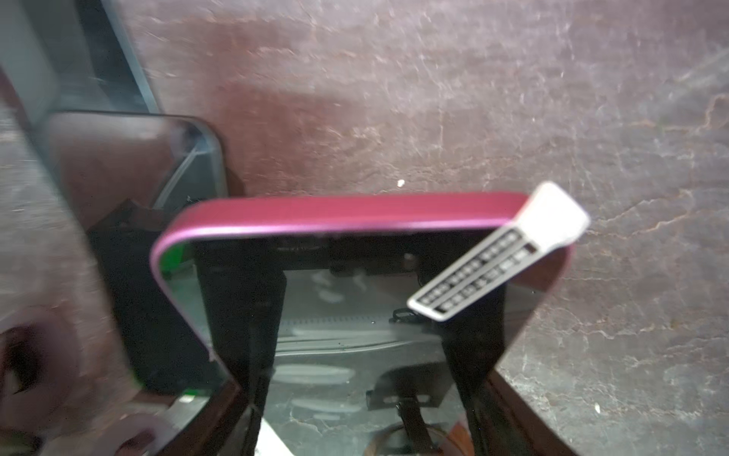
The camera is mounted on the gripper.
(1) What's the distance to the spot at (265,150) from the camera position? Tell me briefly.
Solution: Maybe 245 millimeters.
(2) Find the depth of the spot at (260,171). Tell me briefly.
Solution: It's 240 millimeters away.
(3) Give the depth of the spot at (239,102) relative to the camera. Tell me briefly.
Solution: Close to 255 millimeters.
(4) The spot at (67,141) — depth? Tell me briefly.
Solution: Maybe 103 millimeters.
